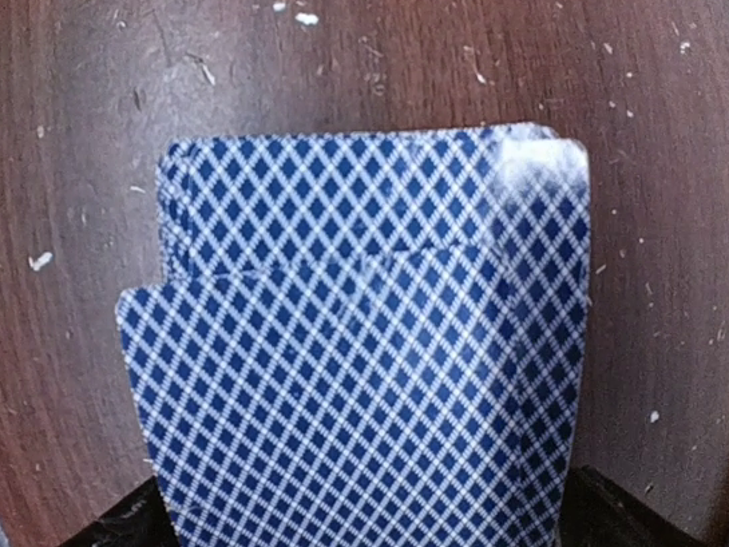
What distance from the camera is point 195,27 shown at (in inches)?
3.34

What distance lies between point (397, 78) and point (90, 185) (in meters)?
0.07

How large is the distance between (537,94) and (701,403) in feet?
0.29

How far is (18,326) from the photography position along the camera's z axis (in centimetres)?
9.4

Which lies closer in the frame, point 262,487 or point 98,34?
point 262,487

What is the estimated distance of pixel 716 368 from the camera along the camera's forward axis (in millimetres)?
92

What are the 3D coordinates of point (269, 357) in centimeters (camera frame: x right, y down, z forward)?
(-1.3, 1.2, 6.1)

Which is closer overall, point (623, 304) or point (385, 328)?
point (385, 328)

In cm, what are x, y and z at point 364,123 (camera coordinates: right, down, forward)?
(0.0, -3.0, 8.7)

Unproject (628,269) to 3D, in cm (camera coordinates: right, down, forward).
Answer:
(5.8, -0.1, 8.9)

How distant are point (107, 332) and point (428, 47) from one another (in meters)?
0.09

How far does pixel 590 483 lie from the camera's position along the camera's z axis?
0.262ft

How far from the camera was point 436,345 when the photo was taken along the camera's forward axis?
0.06m

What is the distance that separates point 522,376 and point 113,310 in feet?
0.28

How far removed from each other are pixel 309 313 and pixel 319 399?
1.2cm

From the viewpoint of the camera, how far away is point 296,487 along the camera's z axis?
0.209 feet

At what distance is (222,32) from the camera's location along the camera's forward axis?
85 millimetres

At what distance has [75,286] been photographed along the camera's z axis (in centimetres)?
9.2

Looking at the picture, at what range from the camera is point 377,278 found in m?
0.06

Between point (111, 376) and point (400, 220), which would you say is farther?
point (111, 376)

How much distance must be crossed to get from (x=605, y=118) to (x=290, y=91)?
0.07 m
